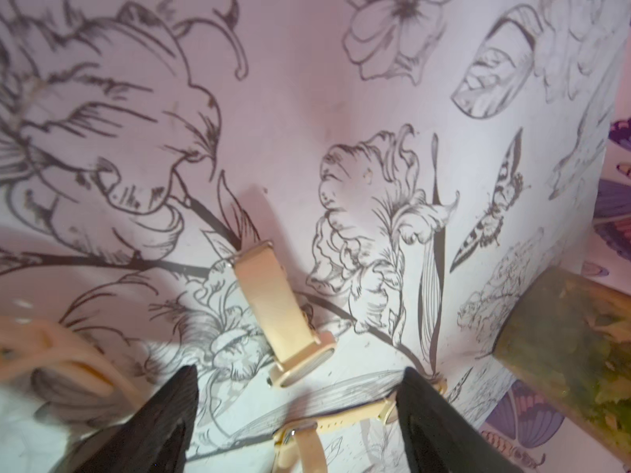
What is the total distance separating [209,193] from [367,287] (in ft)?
0.335

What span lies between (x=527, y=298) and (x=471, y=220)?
231mm

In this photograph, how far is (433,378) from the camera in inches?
11.28

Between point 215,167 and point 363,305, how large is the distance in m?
0.113

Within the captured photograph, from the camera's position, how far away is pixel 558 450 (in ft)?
1.846

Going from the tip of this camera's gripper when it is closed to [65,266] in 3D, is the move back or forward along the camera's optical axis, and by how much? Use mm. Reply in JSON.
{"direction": "back", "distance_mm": 27}

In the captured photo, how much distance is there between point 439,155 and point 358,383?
155 millimetres

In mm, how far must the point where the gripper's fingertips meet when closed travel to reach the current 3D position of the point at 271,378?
42

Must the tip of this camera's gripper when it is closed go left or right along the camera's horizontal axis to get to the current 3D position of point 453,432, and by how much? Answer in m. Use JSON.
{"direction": "right", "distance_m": 0.039}

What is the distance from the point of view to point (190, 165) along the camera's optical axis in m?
0.076

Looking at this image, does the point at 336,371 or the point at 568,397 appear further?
the point at 568,397

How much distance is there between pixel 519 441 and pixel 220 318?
0.776 m

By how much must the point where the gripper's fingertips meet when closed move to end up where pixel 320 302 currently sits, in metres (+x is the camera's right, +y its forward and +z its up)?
(0.008, 0.039, 0.018)

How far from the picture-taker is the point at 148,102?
2.55 inches

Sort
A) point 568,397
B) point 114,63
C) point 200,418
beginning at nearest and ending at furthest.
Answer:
point 114,63 → point 200,418 → point 568,397

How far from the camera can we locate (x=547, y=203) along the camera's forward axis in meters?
0.261

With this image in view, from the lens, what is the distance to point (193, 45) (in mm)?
66

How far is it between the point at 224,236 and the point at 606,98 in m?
0.328

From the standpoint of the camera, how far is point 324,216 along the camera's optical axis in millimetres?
114

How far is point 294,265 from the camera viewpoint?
11.5 centimetres

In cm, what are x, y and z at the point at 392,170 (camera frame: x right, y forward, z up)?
(3.5, 12.5, 2.9)

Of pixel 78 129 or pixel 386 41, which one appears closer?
pixel 78 129

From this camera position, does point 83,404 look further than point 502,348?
No

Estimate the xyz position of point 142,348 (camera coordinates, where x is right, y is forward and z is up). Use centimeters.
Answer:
(-6.2, 9.1, -3.7)

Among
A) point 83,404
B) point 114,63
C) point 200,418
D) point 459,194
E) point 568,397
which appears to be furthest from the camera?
point 568,397

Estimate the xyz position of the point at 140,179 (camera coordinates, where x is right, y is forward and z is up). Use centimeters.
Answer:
(-4.9, 7.1, 1.5)

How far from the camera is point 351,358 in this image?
176 mm
